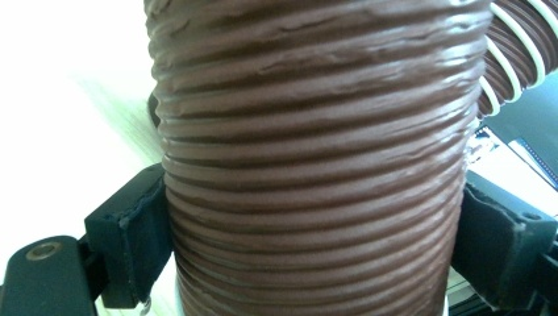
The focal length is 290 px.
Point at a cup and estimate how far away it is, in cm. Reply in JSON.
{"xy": [316, 171], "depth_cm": 4.8}
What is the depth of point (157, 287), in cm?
13.6
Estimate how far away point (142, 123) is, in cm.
21.3
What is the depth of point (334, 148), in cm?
4.7
